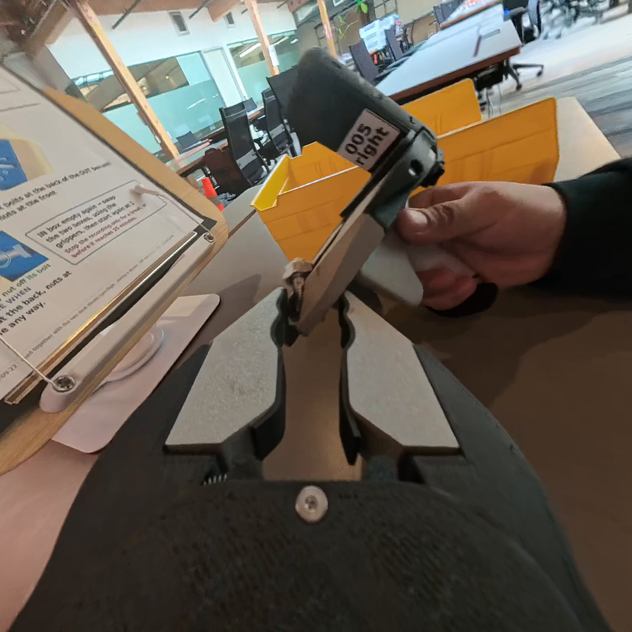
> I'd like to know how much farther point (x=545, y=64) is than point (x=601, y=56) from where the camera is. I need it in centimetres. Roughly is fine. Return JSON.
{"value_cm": 53}
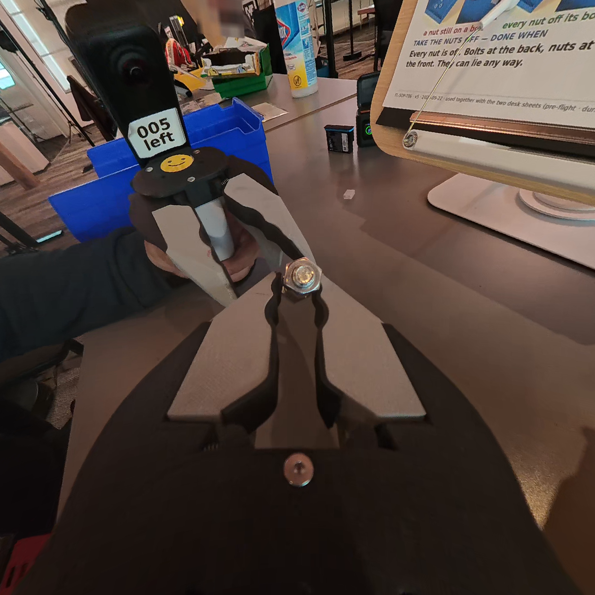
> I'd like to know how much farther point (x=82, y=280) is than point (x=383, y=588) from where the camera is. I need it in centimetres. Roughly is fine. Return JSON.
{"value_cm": 23}
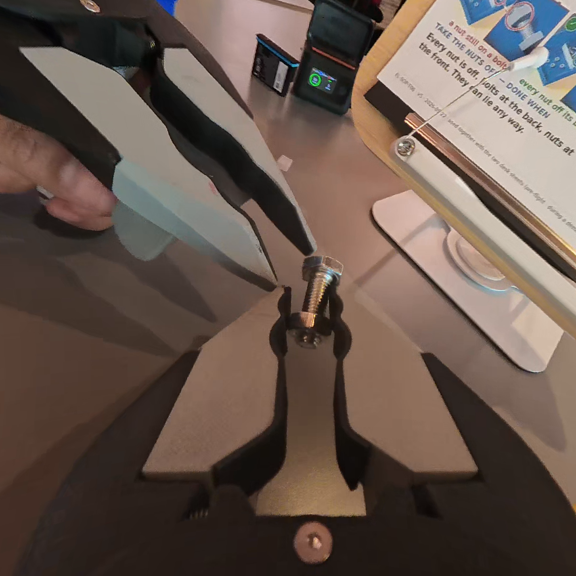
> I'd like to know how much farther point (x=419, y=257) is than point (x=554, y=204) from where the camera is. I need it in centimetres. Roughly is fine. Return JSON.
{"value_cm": 11}
